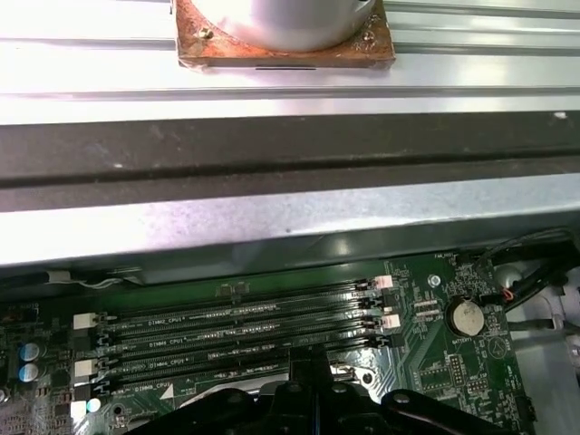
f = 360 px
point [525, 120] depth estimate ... 6.3 cm
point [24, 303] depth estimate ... 17.2 cm
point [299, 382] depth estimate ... 11.3 cm
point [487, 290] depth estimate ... 22.0 cm
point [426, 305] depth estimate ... 21.0 cm
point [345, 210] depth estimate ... 5.4 cm
